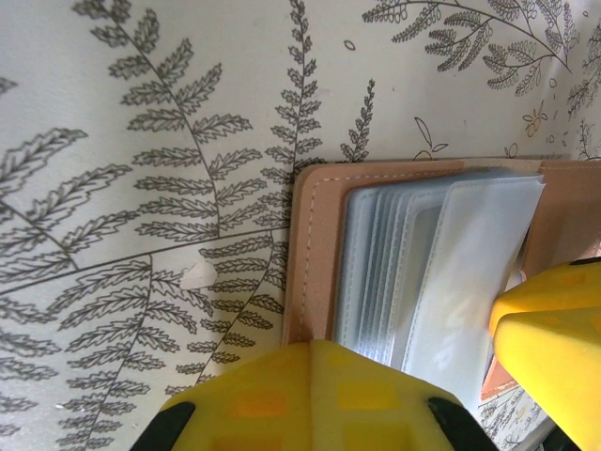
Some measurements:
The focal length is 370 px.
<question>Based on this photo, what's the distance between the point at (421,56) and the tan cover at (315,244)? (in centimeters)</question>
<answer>5 cm</answer>
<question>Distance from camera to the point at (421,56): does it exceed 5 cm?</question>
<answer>yes</answer>
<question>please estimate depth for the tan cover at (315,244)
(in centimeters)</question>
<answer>8 cm</answer>
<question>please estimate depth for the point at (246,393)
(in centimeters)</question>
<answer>7 cm</answer>
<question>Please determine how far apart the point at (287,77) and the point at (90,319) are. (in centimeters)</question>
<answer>6 cm</answer>
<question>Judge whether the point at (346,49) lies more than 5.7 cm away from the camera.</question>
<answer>yes</answer>
